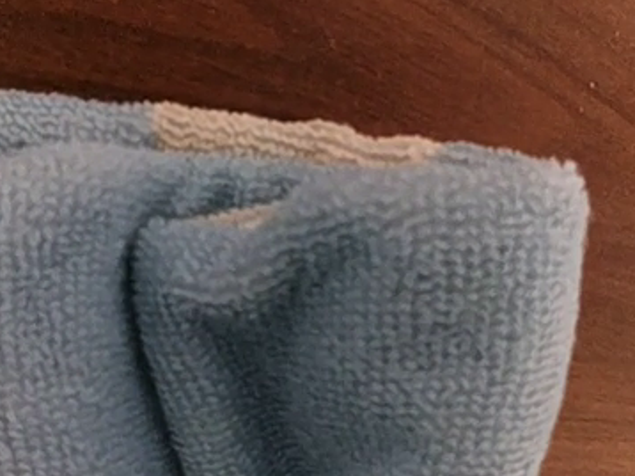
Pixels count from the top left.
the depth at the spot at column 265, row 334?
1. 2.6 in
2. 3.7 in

1.

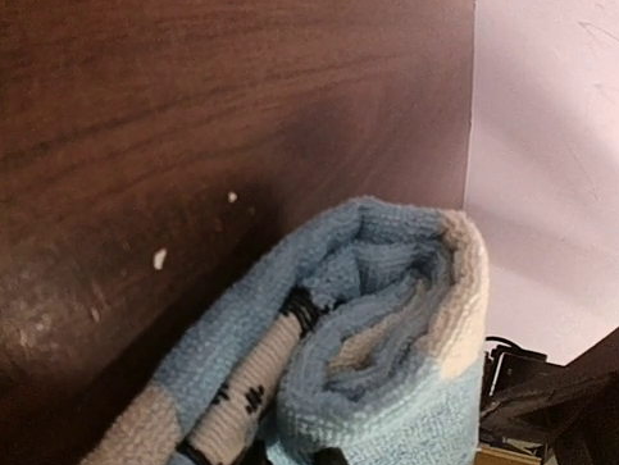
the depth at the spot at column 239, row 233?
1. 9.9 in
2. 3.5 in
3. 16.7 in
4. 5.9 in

2.

